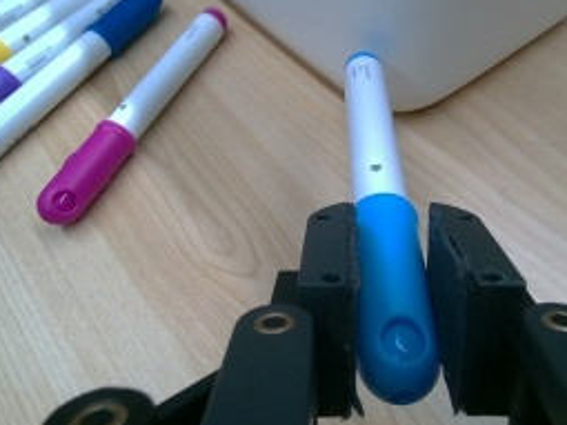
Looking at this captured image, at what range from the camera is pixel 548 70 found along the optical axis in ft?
0.75

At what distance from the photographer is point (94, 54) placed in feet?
0.81

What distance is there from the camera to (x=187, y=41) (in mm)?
243

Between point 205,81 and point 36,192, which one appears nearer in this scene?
point 36,192

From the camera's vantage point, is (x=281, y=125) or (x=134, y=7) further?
(x=134, y=7)

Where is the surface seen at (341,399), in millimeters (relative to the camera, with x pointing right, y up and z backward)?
(9, -30, -76)

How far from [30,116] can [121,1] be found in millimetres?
80

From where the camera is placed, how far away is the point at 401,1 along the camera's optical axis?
0.554 feet

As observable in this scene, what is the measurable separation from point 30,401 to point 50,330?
0.078ft

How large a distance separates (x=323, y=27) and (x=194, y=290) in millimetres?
124

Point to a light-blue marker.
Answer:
(376, 172)

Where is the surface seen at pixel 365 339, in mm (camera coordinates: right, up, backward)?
(15, -23, -87)

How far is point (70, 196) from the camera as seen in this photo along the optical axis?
0.20 m

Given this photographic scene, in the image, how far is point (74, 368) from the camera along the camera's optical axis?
17.5 centimetres

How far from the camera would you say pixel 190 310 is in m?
0.18

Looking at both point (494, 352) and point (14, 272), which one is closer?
point (494, 352)

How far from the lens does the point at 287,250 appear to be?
191 millimetres

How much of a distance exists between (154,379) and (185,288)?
0.03m
